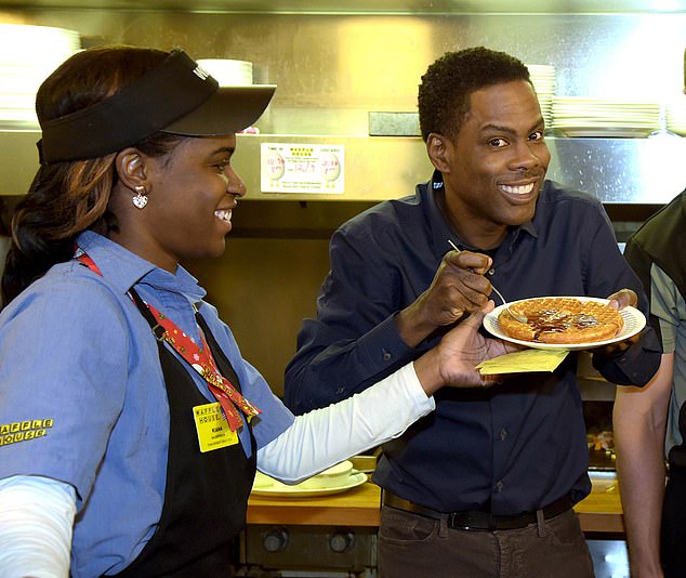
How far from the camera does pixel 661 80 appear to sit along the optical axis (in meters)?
3.49

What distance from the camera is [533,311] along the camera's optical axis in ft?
6.28

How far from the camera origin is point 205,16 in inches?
139

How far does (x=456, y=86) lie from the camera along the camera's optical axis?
2.20m

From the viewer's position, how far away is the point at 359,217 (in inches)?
89.9

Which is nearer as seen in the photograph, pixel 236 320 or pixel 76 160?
pixel 76 160

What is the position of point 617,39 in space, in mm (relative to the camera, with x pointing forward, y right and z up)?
(3490, 927, 843)

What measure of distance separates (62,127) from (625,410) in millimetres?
1513

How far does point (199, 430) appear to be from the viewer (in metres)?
1.45

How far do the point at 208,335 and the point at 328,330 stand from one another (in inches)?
20.9

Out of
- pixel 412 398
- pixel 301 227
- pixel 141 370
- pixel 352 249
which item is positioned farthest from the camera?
pixel 301 227

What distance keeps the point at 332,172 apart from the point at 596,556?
1.47 m

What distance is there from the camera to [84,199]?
56.1 inches

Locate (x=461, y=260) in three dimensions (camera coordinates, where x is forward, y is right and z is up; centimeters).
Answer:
(183, 21, 5)

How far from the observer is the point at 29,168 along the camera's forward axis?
3088 mm

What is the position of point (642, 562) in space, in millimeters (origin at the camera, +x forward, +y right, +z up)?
(2344, 679, -620)

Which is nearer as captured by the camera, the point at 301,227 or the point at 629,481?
the point at 629,481

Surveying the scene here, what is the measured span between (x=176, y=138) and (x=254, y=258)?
2.14 metres

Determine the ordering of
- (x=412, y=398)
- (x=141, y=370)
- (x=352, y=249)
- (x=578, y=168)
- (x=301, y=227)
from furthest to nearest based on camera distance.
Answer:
1. (x=301, y=227)
2. (x=578, y=168)
3. (x=352, y=249)
4. (x=412, y=398)
5. (x=141, y=370)

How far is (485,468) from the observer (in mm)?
2092

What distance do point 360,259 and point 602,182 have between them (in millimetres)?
1160

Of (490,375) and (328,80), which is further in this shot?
(328,80)

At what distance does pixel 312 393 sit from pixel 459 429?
1.02 ft
